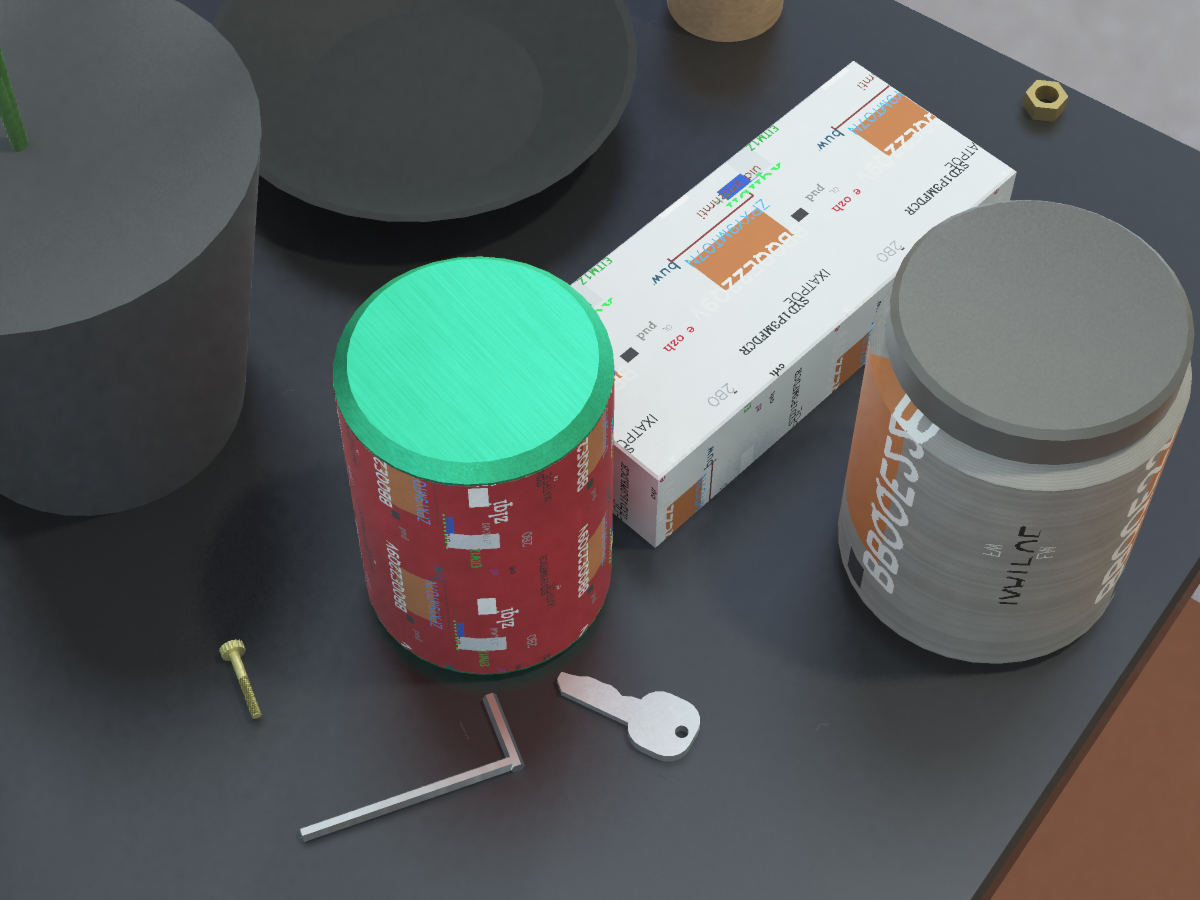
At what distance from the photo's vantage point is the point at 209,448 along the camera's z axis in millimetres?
683

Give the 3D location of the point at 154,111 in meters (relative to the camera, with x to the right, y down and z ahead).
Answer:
(-0.124, -0.094, 0.615)

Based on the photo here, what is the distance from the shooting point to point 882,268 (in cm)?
68.6

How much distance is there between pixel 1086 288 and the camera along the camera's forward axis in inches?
22.87

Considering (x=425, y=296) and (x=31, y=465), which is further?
(x=31, y=465)

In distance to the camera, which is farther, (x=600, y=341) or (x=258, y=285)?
(x=258, y=285)

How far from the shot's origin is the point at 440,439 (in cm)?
56.4

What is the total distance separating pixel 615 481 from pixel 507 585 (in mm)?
73

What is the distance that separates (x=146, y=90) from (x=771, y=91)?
9.78 inches

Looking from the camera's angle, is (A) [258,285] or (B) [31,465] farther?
(A) [258,285]

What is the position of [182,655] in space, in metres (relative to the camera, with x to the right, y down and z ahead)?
(-0.123, 0.061, 0.654)

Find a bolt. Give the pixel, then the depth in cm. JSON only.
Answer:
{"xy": [234, 656], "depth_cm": 64.8}

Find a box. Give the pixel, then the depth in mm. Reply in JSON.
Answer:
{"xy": [768, 286], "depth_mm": 682}

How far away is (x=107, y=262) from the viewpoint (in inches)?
23.02

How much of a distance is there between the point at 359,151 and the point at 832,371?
18.5 centimetres

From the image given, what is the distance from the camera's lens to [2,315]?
1.886ft

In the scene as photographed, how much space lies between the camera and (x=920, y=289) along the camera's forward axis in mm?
580

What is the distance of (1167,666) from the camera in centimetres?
148.3

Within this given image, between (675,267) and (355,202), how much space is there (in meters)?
0.114
